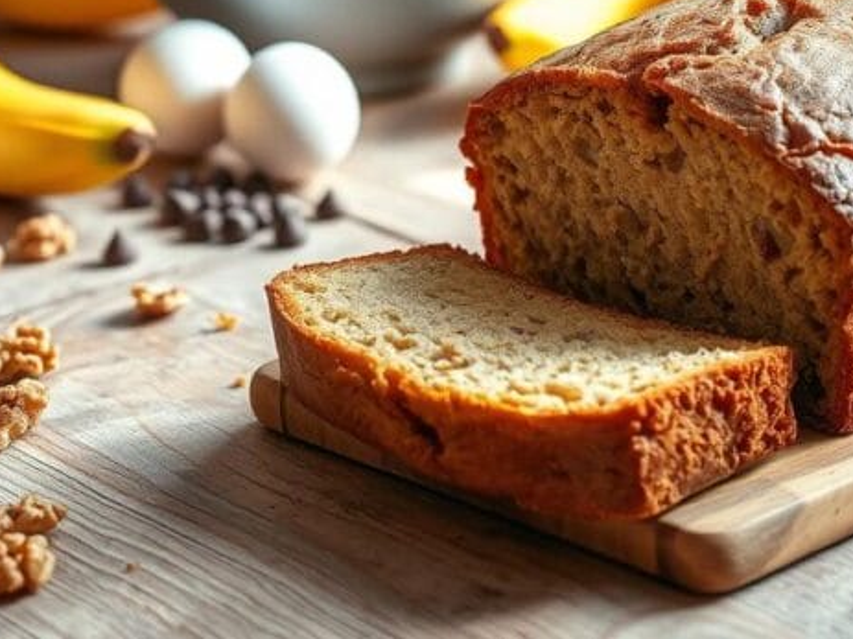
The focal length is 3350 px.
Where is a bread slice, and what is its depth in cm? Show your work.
Position in the image: (524, 383)
Edge pixels: (275, 326), (787, 442)
Span in the image = sqrt((787 - 275)^2 + (442 - 326)^2) = 525 px
True span ≈ 14.1 cm
Distance from the camera = focal length * true span / span in the image = 3350 * 14.1 / 525 = 90.0 cm
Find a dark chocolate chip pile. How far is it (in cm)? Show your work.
Position in the image: (227, 207)
Edge pixels: (120, 197), (341, 214)
Span in the image = sqrt((341 - 120)^2 + (214 - 197)^2) = 222 px
True span ≈ 7.3 cm
Distance from the camera = focal length * true span / span in the image = 3350 * 7.3 / 222 = 110.2 cm
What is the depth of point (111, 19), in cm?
128.9
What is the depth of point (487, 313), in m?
0.938
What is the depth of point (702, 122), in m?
0.912
